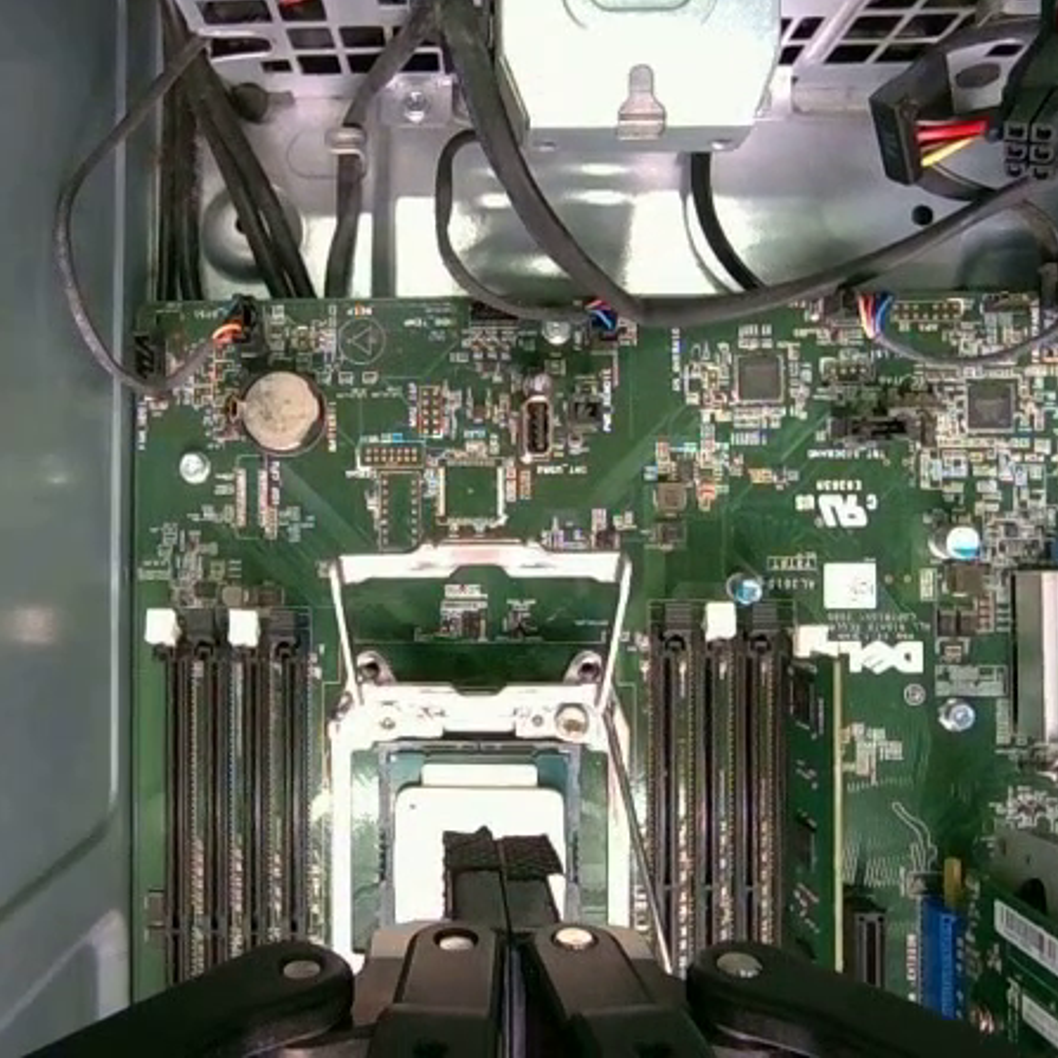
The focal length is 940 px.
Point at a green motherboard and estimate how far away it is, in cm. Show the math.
Location: (775, 526)
Edges: (136, 675), (1026, 675)
Size in pixels = 1026 − 136 = 890 px
True size ≈ 22.7 cm
Depth = focal length × true size ÷ size in pixels = 940 × 22.7 ÷ 890 = 24.0 cm
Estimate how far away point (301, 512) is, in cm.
24.3
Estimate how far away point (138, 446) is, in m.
0.25
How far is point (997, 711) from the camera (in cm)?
23.4
